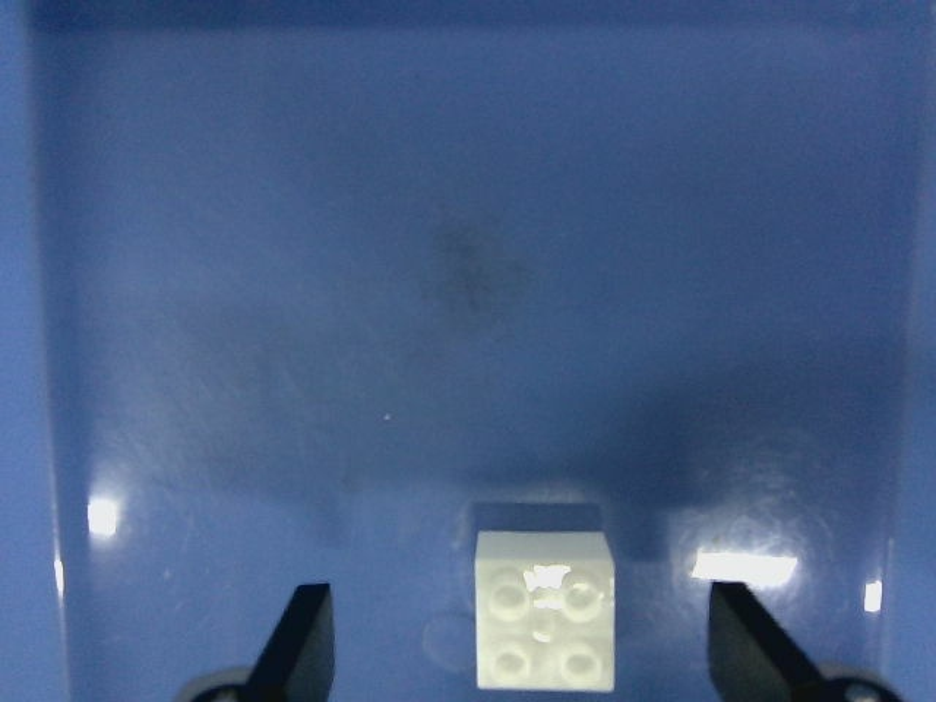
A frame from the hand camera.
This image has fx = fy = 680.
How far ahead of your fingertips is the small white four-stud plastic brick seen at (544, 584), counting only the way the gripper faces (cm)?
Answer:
1.3
